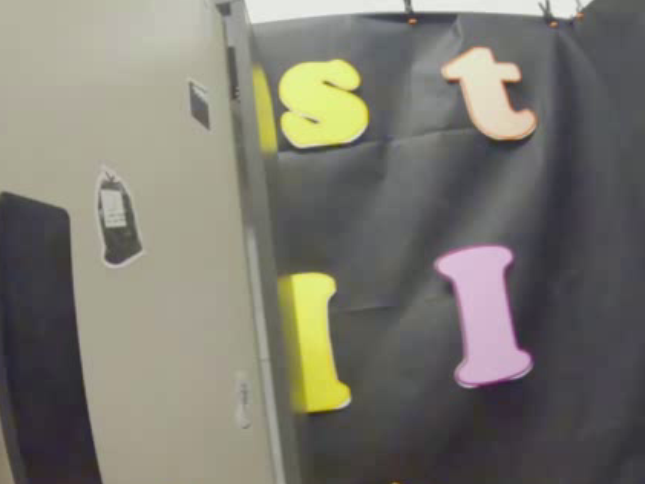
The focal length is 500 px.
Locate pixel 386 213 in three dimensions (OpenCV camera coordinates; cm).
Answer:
(14.3, -7.3, 108.6)

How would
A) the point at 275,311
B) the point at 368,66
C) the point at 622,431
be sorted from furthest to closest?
the point at 368,66 > the point at 622,431 > the point at 275,311

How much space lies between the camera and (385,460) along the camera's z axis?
95.4 cm

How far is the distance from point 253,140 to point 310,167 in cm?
66.2

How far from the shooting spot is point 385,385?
0.99 m

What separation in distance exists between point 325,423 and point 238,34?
86.0cm

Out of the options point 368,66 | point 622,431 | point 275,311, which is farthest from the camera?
point 368,66

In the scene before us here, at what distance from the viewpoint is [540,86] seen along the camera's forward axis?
1.08m

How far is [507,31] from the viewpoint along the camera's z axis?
114.2 centimetres

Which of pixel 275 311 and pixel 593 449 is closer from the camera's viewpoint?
pixel 275 311

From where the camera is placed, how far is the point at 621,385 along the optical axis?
2.993 feet

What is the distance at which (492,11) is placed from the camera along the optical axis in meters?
1.19

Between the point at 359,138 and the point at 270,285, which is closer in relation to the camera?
the point at 270,285

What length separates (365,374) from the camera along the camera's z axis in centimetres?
100.1

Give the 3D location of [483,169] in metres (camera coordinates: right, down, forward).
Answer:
(0.364, -0.193, 1.068)

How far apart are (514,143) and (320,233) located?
1.681 feet

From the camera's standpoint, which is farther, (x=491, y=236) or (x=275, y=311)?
(x=491, y=236)

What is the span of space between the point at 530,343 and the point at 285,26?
1084 mm

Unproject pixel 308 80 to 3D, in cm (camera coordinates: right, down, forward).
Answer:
(-2.7, -46.2, 117.8)

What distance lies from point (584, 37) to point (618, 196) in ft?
1.63

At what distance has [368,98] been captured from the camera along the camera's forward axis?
1.16 meters

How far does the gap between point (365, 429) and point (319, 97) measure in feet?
2.89

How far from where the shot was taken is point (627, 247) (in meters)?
0.97
